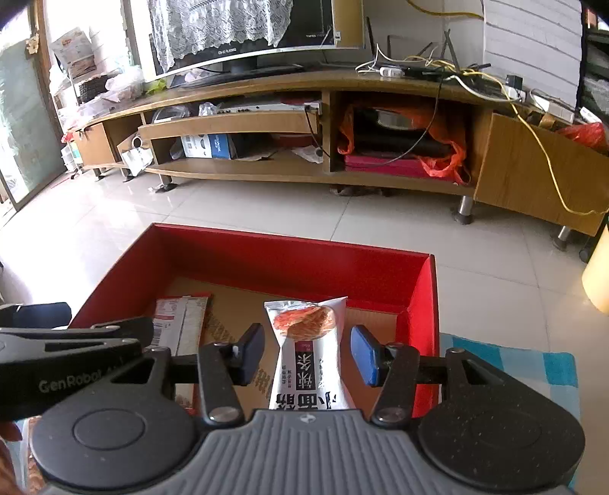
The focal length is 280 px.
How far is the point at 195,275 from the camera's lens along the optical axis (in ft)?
0.98

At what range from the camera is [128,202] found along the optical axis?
41.40 inches

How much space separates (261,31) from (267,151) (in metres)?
0.43

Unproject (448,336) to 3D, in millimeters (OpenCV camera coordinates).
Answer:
(140, 71, 249)

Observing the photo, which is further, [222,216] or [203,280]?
[222,216]

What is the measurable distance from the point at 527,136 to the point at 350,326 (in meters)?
0.61

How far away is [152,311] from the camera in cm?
26.7

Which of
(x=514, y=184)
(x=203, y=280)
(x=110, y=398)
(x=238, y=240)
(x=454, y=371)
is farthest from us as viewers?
(x=514, y=184)

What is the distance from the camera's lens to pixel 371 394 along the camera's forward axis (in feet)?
0.66

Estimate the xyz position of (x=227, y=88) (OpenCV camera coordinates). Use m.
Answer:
(-0.220, -0.486, 0.652)

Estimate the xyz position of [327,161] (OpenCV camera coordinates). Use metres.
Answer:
(0.056, -0.284, 0.743)

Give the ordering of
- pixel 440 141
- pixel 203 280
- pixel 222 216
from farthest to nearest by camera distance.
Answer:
pixel 222 216 → pixel 440 141 → pixel 203 280

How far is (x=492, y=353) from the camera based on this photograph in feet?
0.73

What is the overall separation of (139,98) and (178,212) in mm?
726

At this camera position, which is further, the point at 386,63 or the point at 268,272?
the point at 386,63

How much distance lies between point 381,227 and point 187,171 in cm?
67.3

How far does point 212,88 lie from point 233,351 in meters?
0.88

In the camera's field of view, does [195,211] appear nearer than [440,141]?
No

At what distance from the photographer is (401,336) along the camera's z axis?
9.23 inches

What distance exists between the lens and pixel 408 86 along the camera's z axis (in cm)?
52.8

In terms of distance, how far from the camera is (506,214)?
0.78m

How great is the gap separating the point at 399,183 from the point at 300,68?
19.49 inches

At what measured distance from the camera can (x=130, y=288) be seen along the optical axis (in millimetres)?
247
